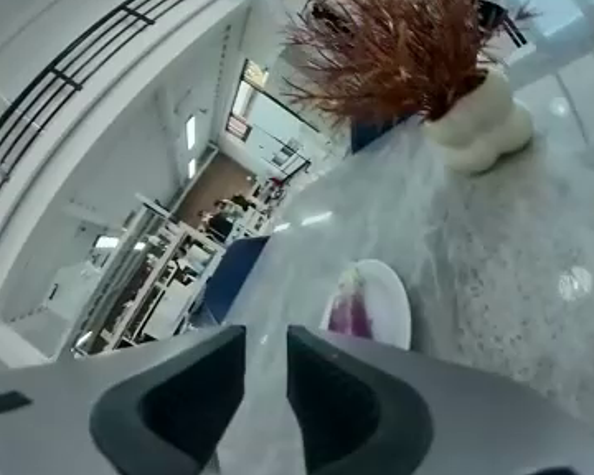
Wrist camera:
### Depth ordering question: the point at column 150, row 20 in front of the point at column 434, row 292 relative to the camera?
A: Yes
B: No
B: No

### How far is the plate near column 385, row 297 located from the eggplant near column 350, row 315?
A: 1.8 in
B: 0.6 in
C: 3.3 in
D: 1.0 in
A: 1.8 in

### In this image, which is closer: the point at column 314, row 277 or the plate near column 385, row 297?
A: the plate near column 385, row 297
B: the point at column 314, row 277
A: the plate near column 385, row 297

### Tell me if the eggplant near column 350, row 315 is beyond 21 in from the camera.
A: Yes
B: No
B: No

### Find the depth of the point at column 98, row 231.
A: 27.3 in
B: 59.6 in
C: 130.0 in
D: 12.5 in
C: 130.0 in

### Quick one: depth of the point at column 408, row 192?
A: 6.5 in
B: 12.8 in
B: 12.8 in

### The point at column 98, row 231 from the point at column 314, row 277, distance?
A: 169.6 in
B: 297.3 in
A: 169.6 in

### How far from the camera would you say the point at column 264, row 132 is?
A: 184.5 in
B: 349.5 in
A: 184.5 in

